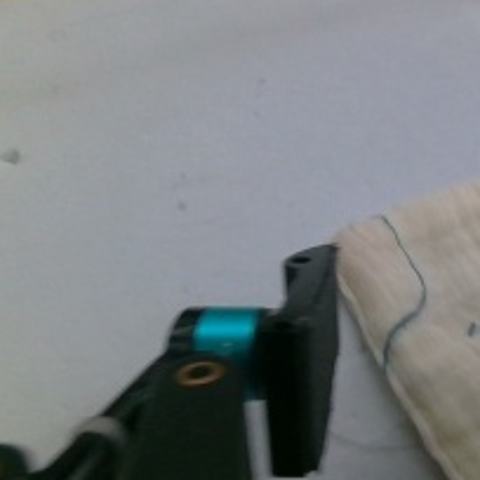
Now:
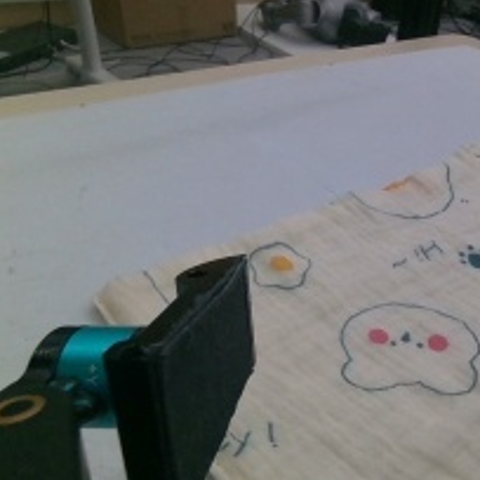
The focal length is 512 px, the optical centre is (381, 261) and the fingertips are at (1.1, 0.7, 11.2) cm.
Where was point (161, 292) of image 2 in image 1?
[407, 252]
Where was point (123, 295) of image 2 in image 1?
[360, 253]
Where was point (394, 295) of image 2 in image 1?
out of view
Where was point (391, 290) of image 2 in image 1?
out of view
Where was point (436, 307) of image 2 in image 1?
out of view
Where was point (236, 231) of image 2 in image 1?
out of view
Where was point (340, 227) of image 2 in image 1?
out of view
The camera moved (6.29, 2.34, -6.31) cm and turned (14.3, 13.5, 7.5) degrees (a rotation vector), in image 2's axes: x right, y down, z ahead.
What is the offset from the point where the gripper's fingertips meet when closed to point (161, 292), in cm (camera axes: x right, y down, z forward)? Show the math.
In image 1: (407, 252)
Lens distortion: small
Without the rotation = (407, 252) rotated by (-14.3, -13.5, -7.5) degrees = (291, 388)
Parallax in x = 291 - 161 = 130 px
Pixels from centre = 291 - 381 = -90 px
Depth = (focal length * move right - pixels from centre * move ahead) / parallax = (512 * 6.29 - (-90) * (-6.31)) / 130 = (3220.48 - 567.9) / 130 = 2652.58 / 130 = 20.4 cm
Right of the camera = (x - centre x) * depth / focal length = (161 - 381) * 20.4 / 512 = -8.8 cm
Down from the camera = (y - centre y) * depth / focal length = (292 - 261) * 20.4 / 512 = 1.2 cm
From the fingertips = (right, down, depth) - fingertips = (-8.8, 1.2, 20.4) - (1.1, 0.7, 11.2) = (-9.9, 0.5, 9.2) cm
If I closed now, would that point be between the fingertips? no
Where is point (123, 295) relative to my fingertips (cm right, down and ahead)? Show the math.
In image 1: (360, 253)
Lens distortion: small
Without the rotation = (360, 253) rotated by (-14.3, -13.5, -7.5) degrees = (241, 397)
Parallax in x = 241 - 123 = 118 px
Pixels from centre = 241 - 381 = -140 px
Depth = (focal length * move right - pixels from centre * move ahead) / parallax = (512 * 6.29 - (-140) * (-6.31)) / 118 = (3220.48 - 883.4) / 118 = 2337.08 / 118 = 19.8 cm
Right of the camera = (x - centre x) * depth / focal length = (123 - 381) * 19.8 / 512 = -10.0 cm
Down from the camera = (y - centre y) * depth / focal length = (295 - 261) * 19.8 / 512 = 1.3 cm
From the fingertips = (right, down, depth) - fingertips = (-10.0, 1.3, 19.8) - (1.1, 0.7, 11.2) = (-11.1, 0.6, 8.6) cm
If I closed now, would that point be between the fingertips? no
